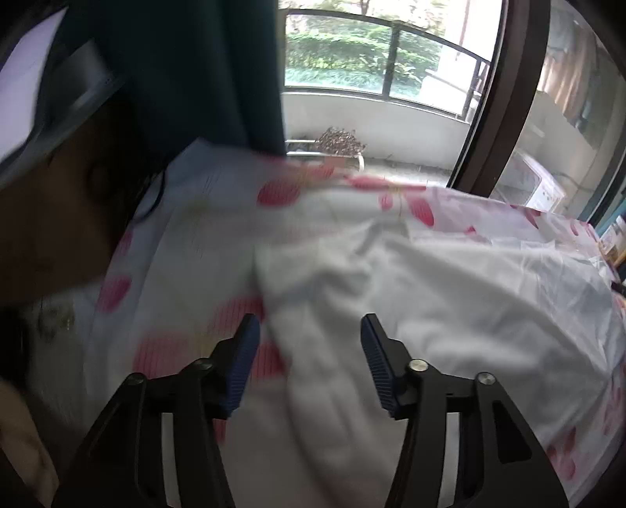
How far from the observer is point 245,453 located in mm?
99

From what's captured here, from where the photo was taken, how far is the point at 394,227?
0.725 ft

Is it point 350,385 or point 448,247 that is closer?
point 350,385

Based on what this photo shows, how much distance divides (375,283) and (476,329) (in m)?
0.097

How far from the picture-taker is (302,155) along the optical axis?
1492mm

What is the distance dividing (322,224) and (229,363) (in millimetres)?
158

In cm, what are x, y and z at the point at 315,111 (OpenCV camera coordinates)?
(3.1, -96.6, 141.6)

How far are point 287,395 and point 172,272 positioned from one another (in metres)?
0.114

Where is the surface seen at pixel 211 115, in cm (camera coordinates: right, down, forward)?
(-9.4, -13.2, 18.6)

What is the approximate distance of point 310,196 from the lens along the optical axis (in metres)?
0.236

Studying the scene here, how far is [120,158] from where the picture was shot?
17.4cm

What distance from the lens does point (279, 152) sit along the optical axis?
9.37 inches

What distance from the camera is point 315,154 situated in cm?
144.8

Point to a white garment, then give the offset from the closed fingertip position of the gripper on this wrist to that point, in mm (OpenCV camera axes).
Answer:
(450, 312), offset (112, 11, 37)

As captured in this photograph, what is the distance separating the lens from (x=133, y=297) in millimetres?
131

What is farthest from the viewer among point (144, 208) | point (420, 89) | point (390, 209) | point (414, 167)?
point (414, 167)

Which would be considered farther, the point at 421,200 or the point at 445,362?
the point at 421,200

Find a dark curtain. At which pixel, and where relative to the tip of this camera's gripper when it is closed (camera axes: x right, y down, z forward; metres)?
(195, 78), offset (-0.097, -0.185, 0.016)

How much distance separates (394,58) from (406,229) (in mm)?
1693
